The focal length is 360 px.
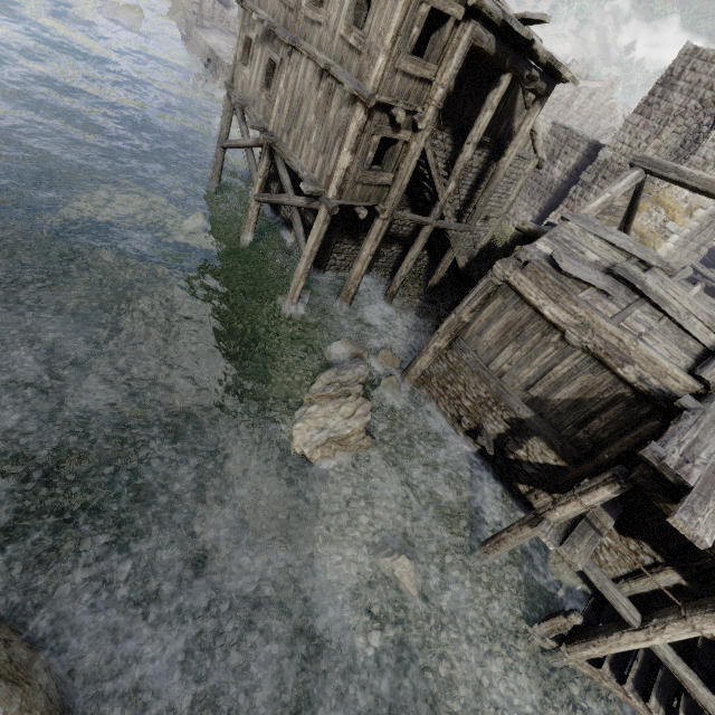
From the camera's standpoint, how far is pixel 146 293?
11789 millimetres

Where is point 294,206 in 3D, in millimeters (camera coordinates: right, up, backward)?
(-2185, 5240, -12375)

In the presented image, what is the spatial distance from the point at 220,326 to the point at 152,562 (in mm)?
7113

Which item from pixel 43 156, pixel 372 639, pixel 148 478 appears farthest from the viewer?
pixel 43 156

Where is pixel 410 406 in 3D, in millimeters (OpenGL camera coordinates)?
(1786, -1635, -12031)

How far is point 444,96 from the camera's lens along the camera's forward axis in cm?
1005

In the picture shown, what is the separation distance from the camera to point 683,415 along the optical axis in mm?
6477

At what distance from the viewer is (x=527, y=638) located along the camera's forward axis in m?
8.13

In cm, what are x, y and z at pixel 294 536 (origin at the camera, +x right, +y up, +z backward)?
(-142, -404, -805)

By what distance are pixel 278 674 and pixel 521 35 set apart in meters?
15.8

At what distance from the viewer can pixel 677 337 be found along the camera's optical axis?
7703 millimetres

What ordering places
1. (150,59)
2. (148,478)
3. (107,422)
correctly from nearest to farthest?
(148,478), (107,422), (150,59)

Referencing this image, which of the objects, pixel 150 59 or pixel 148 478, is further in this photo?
pixel 150 59

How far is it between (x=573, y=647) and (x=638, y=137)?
22.5 metres

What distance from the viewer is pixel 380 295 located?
1612cm

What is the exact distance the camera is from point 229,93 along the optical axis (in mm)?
15250

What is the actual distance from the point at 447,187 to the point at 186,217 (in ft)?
36.8

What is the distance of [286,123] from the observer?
1187 cm

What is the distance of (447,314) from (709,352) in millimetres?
9453

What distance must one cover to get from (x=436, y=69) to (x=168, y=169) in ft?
48.1

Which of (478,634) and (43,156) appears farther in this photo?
(43,156)

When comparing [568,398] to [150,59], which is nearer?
[568,398]

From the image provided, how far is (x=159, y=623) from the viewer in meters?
6.27
